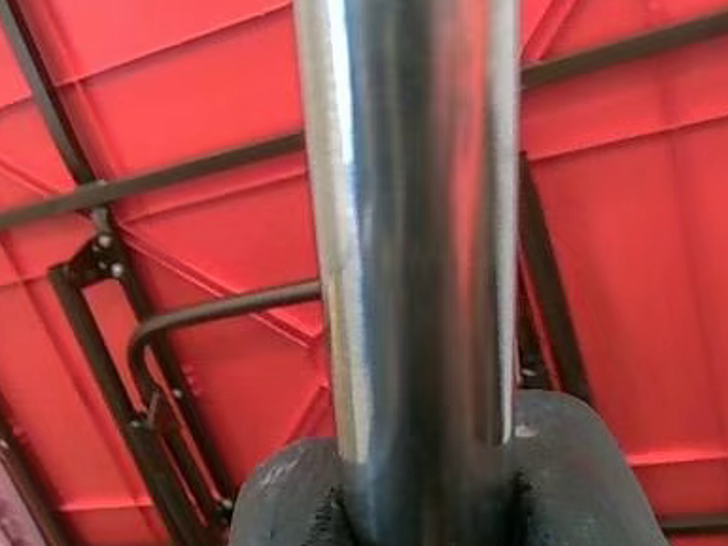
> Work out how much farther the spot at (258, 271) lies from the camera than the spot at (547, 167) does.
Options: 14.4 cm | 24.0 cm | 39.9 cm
14.4 cm
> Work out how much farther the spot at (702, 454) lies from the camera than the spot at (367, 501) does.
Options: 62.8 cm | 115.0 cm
62.8 cm
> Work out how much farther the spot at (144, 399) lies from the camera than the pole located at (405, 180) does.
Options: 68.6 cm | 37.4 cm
68.6 cm
